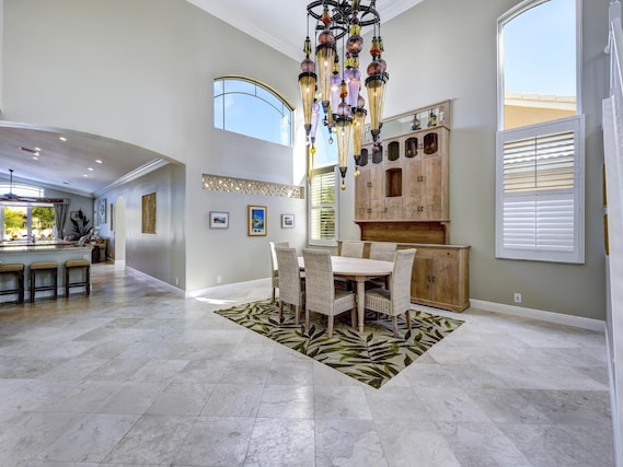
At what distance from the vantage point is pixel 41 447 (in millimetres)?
1545

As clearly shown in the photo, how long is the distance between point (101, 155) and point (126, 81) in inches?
97.5

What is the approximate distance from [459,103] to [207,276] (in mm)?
5222

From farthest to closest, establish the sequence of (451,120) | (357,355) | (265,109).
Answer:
(265,109) > (451,120) > (357,355)

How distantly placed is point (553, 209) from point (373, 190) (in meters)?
2.53

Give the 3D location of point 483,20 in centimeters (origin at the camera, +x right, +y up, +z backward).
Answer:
(258, 323, -438)

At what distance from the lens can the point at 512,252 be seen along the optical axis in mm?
4111

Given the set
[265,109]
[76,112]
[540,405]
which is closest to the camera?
[540,405]

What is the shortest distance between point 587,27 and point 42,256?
28.9 feet

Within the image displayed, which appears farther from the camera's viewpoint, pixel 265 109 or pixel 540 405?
pixel 265 109

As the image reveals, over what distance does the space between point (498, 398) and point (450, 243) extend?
2870mm

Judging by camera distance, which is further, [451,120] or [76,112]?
[451,120]

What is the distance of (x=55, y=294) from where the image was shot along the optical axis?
4.88m

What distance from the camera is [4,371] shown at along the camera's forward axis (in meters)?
2.32

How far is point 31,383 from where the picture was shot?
2.17 meters

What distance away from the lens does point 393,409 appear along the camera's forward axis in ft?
6.51

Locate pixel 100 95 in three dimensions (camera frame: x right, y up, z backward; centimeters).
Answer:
(-299, 194, -377)

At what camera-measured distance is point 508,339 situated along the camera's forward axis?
10.7ft

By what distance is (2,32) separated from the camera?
10.1 ft

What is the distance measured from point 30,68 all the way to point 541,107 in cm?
662

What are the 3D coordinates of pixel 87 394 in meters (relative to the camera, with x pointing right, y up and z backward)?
(-1.73, -1.24, -2.05)

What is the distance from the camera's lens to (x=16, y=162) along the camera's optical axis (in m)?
7.48

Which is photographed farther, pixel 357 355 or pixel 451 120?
pixel 451 120
